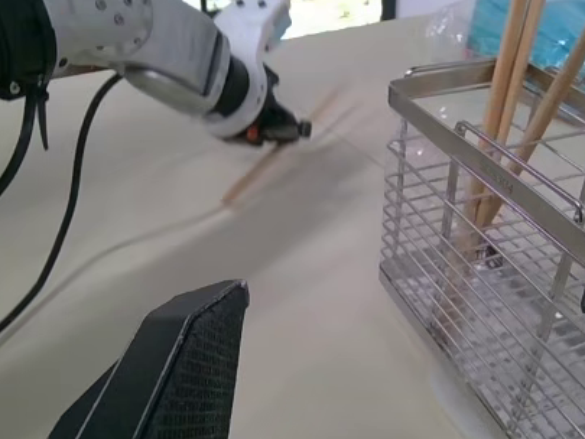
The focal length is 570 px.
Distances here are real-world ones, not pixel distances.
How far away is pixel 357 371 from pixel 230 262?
12.6 cm

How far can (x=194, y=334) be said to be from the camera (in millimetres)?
74

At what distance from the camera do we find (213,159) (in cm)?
50.4

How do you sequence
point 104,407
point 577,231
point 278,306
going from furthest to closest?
point 278,306
point 577,231
point 104,407

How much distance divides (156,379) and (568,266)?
148 millimetres

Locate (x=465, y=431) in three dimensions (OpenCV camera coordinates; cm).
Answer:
(8.6, 10.5, 27.0)

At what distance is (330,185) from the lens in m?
0.47

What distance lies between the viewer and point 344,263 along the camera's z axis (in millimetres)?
384

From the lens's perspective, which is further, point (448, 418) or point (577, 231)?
point (448, 418)

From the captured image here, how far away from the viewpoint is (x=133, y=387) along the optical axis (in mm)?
65

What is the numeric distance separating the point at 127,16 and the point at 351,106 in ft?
1.03

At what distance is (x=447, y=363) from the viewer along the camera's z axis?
30.4 cm

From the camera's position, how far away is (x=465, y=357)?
11.78 inches

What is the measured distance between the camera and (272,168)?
493mm

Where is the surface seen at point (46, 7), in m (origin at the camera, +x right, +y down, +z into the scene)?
(-0.118, -0.102, 0.292)

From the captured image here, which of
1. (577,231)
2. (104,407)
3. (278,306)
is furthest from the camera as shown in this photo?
(278,306)

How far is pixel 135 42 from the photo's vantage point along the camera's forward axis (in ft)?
1.11

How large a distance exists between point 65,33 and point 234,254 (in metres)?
0.17

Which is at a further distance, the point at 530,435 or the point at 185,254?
the point at 185,254

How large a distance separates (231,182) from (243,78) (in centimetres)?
9.3

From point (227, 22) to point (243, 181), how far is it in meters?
0.12

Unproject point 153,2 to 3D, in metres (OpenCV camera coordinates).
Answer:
(-0.079, -0.125, 0.344)
